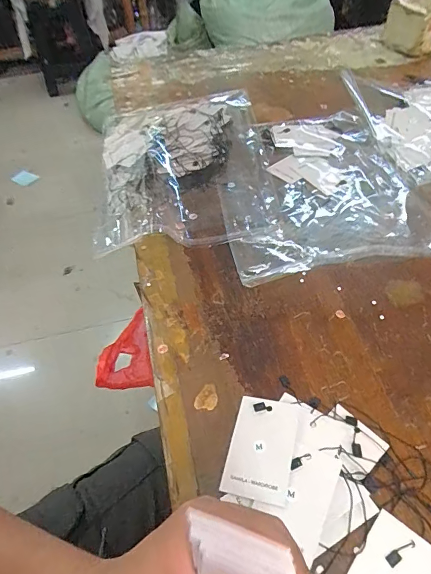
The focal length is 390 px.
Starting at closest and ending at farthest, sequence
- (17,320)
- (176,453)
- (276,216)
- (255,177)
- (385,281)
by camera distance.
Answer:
(176,453) < (385,281) < (276,216) < (255,177) < (17,320)

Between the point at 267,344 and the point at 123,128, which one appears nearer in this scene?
the point at 267,344

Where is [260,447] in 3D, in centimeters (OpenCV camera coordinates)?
(3.6, 13.0, 31.7)

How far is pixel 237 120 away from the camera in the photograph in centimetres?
63.3

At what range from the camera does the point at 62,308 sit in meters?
1.435

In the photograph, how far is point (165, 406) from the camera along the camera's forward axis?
0.348 metres

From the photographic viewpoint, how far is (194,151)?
56.4cm

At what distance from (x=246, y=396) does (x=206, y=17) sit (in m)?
1.762

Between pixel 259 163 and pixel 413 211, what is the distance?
215 millimetres

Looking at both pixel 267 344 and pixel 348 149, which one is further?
pixel 348 149

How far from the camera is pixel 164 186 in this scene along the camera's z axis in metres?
0.535

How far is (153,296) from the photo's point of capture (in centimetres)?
42.8

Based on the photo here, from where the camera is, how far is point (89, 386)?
124.0cm

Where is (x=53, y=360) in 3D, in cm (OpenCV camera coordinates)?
(-51.9, 23.8, 126.0)

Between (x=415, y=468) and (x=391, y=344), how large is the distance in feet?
0.374

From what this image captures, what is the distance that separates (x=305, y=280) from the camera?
1.425 ft

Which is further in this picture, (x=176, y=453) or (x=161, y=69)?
(x=161, y=69)

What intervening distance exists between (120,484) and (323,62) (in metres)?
0.804

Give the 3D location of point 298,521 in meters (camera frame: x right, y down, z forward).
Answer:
(0.060, 0.168, 0.280)

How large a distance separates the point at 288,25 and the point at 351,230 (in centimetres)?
166.0

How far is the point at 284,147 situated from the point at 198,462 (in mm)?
457

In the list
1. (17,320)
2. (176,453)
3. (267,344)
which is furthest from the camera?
(17,320)

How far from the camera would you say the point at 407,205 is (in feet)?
1.661
